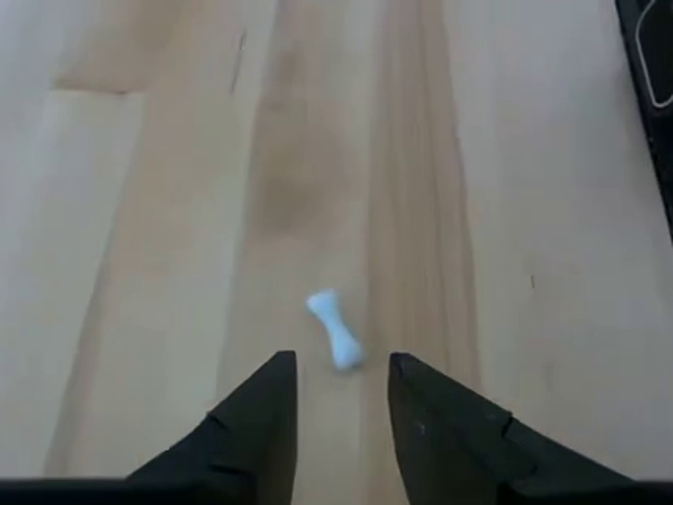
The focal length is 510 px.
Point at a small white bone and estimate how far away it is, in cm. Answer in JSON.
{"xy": [323, 302], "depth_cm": 16.1}
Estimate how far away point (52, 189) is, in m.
0.18
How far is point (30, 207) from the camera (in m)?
0.18
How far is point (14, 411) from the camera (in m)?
0.15
